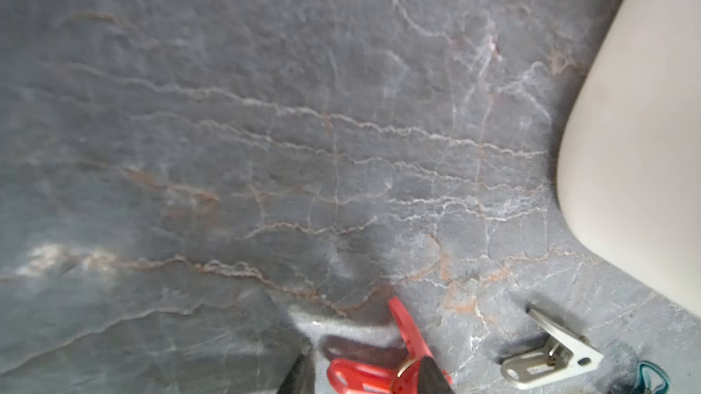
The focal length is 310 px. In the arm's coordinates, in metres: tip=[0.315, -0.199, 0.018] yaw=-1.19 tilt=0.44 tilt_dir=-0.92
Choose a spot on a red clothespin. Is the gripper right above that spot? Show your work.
Red clothespin: pixel (370, 381)
Spot straight below the gripper: (355, 356)
Error right in the picture ≈ 0.003 m
Error up in the picture ≈ -0.007 m
Picture right, in the arm's axes = (cos(yaw), sin(yaw)) = (cos(-1.19), sin(-1.19)) = (0.372, -0.928)
Picture up, in the arm's axes = (-sin(yaw), cos(yaw)) = (0.928, 0.372)
Move = error right * picture right + error up * picture up = 0.003 * (0.372, -0.928) + (-0.007) * (0.928, 0.372) = (-0.005, -0.005) m
Target = tip + move = (0.315, -0.199) + (-0.005, -0.005) = (0.310, -0.204) m
Distance to move = sqrt((-0.005)^2 + (-0.005)^2) = 0.007 m
Lined up (within 0.02 m)? 0.007 < 0.02, so yes
